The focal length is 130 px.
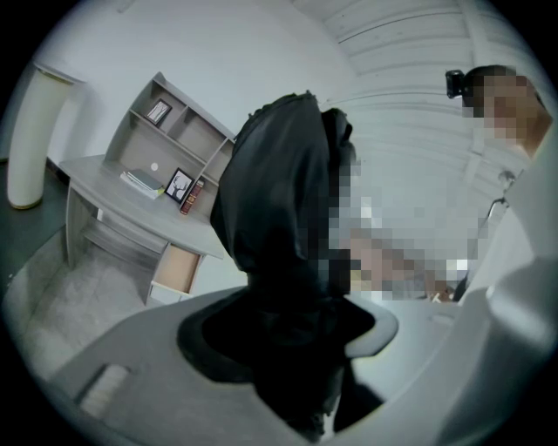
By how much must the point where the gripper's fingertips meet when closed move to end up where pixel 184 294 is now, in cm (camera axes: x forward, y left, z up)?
(40.5, 50.6, -31.6)

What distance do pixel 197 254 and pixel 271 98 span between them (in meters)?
1.188

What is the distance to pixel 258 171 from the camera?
0.074 m

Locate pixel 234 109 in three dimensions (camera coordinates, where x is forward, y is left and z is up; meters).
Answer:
(0.715, 0.338, 0.773)

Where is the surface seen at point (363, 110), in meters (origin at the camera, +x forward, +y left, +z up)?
(1.377, -1.129, 1.592)

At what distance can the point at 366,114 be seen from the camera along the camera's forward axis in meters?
1.394

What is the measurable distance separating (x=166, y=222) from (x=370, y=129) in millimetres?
2596

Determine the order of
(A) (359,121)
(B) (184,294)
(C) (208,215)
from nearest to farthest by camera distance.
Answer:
(B) (184,294), (C) (208,215), (A) (359,121)

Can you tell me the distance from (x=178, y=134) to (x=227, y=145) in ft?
1.134

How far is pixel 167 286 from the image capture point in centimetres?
49.4

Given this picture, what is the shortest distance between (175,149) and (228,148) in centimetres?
36.9

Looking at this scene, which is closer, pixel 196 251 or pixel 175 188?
pixel 196 251

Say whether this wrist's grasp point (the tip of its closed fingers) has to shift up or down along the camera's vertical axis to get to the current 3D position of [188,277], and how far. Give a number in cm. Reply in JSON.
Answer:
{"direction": "down", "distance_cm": 25.3}

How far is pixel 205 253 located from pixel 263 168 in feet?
2.321

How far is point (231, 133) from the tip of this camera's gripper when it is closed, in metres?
1.023

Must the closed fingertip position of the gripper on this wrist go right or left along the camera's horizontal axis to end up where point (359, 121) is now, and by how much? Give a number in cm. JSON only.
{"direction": "right", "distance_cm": 115.4}

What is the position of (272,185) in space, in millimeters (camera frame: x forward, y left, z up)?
(72, 6, 20)

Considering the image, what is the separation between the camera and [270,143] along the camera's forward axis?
0.072 metres

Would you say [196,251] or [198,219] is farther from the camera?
[198,219]

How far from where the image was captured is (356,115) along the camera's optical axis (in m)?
1.525

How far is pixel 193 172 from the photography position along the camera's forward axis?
789 mm

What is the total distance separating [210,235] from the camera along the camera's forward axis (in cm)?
78.6

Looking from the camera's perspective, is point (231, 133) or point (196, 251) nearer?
point (196, 251)

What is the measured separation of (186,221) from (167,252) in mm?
223

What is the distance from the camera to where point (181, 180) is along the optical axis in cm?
75.6

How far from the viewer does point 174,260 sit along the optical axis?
567 mm

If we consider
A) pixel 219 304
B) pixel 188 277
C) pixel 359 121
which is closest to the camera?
pixel 219 304
